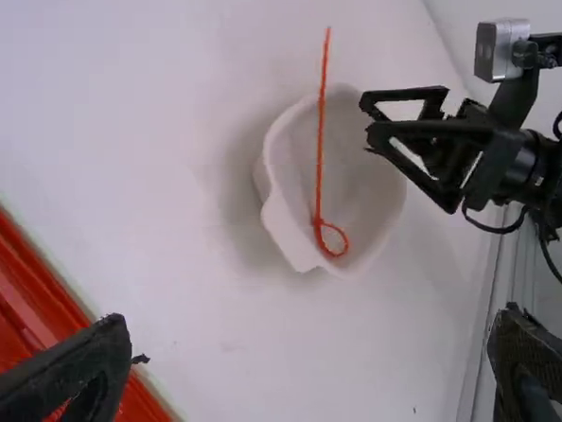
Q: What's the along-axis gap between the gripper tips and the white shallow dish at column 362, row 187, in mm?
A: About 301 millimeters along the axis.
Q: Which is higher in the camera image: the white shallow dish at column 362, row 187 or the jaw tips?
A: In the camera image, the white shallow dish at column 362, row 187 appears higher than the jaw tips.
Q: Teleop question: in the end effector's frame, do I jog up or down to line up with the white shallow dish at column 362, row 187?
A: You'd move down.
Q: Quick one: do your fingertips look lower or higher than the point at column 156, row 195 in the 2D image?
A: The fingertips are lower in the 2D image.
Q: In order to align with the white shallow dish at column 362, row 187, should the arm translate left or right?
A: I'm going with right.
